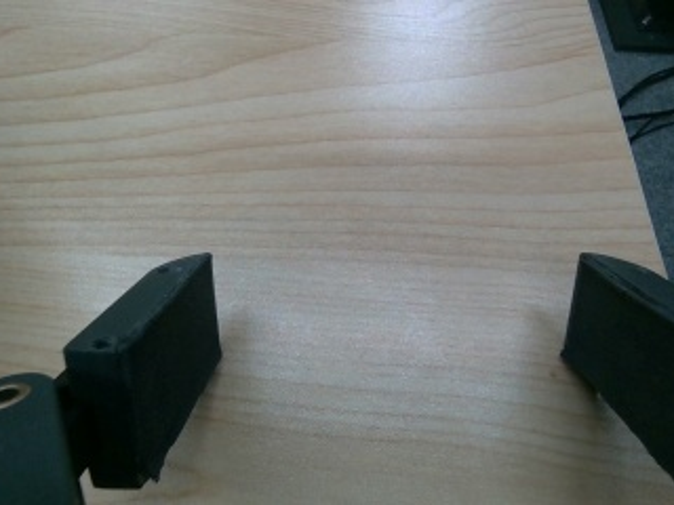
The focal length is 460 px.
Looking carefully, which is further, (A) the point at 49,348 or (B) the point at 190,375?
(A) the point at 49,348

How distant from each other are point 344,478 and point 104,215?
89 mm

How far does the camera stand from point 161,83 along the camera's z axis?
5.74 inches

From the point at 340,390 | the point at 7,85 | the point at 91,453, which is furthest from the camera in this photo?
the point at 7,85

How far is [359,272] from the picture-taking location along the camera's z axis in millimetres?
111

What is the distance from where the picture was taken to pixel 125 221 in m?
0.121

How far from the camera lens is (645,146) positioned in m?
1.049

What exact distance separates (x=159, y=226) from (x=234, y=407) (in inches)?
2.03

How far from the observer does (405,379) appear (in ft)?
0.323

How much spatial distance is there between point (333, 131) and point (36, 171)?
0.274 feet

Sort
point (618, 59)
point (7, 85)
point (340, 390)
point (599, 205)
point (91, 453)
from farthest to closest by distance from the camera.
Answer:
point (618, 59), point (7, 85), point (599, 205), point (340, 390), point (91, 453)

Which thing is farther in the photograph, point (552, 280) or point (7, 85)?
point (7, 85)

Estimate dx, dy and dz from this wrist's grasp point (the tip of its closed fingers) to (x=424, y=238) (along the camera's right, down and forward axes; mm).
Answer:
(9, -10, 3)

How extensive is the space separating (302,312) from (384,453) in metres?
0.035

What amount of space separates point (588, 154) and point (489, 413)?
0.080 m

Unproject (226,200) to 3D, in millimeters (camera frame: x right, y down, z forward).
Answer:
(-29, -14, 123)

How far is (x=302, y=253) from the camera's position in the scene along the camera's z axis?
0.114 meters

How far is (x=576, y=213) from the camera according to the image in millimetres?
117

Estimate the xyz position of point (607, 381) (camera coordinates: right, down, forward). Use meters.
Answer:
(0.046, 0.022, 0.076)

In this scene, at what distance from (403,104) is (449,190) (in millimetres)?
34

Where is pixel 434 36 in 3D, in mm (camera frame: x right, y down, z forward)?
(33, -73, 153)

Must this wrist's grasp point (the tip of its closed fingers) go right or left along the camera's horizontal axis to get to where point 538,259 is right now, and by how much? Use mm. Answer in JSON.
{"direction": "right", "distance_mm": 36}

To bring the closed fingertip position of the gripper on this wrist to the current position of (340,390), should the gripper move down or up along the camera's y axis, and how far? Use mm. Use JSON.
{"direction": "down", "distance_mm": 23}

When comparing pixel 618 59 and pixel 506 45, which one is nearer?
pixel 506 45

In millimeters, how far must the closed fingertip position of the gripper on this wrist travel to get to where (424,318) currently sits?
13

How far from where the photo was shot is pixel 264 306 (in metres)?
0.108

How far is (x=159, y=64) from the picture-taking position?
150 mm
